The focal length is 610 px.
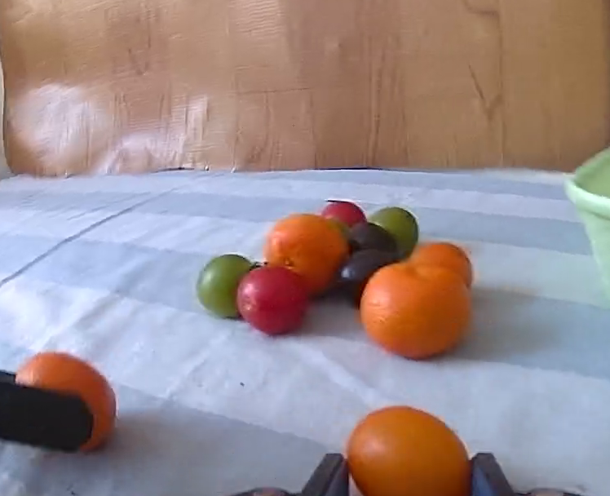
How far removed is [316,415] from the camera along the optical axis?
20.3cm

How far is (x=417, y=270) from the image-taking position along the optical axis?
0.23m

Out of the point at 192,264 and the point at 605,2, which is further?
the point at 605,2

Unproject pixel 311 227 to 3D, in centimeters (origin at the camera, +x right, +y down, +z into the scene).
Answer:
(0.3, -1.0, 27.8)

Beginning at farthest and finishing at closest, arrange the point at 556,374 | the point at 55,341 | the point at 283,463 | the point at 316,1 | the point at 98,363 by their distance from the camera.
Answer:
the point at 316,1 > the point at 55,341 > the point at 98,363 > the point at 556,374 > the point at 283,463

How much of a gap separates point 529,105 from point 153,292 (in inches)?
13.32

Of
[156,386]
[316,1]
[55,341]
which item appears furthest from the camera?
[316,1]

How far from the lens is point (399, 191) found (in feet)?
1.53

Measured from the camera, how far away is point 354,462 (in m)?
0.13

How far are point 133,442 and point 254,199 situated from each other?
11.73 inches

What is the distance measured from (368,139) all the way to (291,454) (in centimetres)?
41.0

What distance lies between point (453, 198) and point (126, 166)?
0.40m

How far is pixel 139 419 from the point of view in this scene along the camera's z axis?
8.44 inches

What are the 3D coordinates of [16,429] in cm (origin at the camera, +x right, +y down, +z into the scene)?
(-8.3, 4.7, 15.2)

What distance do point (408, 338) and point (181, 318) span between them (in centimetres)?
12.0

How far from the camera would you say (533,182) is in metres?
0.47

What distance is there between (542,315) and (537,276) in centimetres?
4.1

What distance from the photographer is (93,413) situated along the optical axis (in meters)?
0.19

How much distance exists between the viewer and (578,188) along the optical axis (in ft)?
0.75

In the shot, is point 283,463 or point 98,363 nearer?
point 283,463

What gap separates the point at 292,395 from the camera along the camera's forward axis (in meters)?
0.22

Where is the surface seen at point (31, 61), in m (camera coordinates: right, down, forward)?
(-0.374, -0.256, 0.735)
